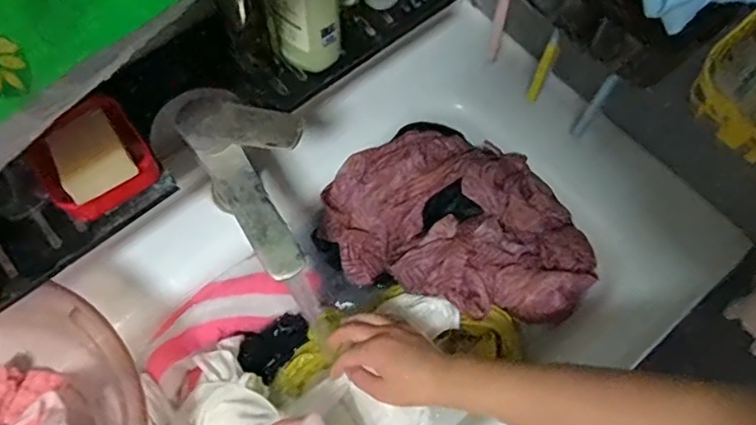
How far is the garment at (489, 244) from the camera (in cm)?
67.8
